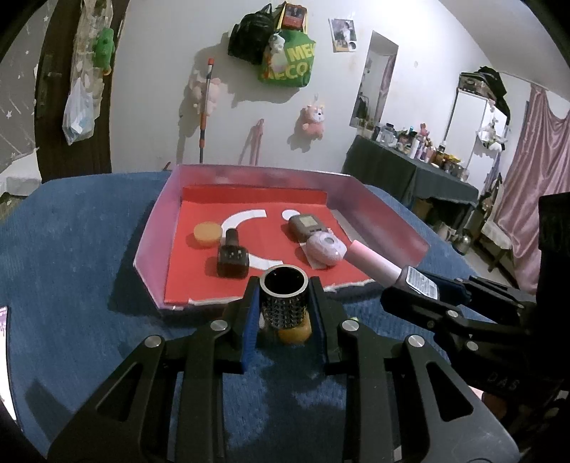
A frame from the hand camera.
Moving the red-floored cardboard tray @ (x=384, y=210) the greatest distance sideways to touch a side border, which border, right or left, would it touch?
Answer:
left
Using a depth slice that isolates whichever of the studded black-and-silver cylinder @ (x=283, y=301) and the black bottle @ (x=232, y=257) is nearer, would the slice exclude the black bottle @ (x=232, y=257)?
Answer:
yes
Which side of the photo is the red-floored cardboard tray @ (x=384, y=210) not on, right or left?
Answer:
left
